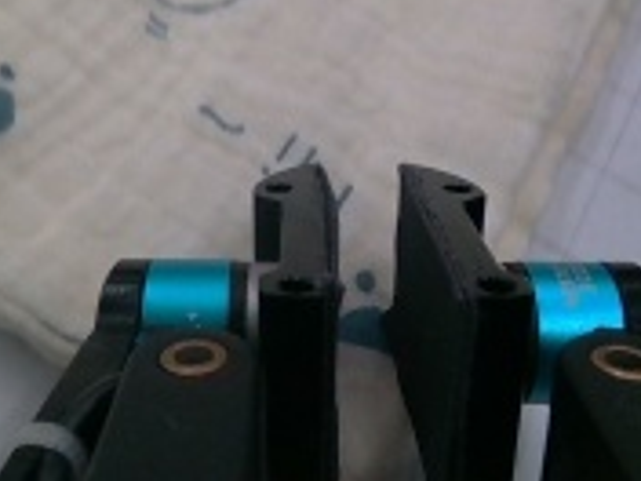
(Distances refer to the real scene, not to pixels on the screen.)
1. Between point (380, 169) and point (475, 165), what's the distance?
2.2 cm
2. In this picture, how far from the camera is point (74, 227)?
11.7 cm
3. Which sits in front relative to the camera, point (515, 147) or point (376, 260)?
point (376, 260)
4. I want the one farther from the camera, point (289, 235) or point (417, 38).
point (417, 38)
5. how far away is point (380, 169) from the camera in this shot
12.5 cm
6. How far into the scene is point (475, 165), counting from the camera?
13.8 cm
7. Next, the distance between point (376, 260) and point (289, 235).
2.4 cm
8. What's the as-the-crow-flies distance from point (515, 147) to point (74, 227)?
7.7 cm
